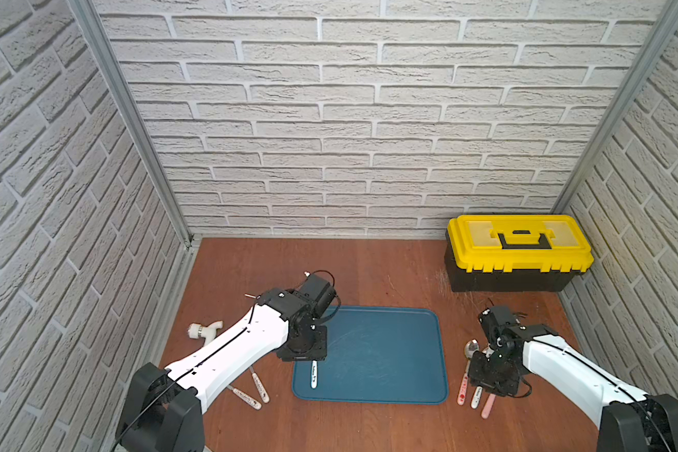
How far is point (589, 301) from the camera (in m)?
1.029
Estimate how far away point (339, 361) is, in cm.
94.1
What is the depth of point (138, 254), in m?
0.986
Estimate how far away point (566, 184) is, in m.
1.094
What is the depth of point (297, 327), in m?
0.599
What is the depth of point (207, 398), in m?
0.464
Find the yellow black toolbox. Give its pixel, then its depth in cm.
(486, 252), 97.2 cm
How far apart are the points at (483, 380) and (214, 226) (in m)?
0.939
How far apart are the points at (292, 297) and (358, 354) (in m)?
0.396
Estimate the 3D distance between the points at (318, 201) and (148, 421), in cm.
82.6
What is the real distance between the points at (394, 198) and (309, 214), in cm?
27.4
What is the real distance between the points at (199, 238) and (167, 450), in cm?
92.3
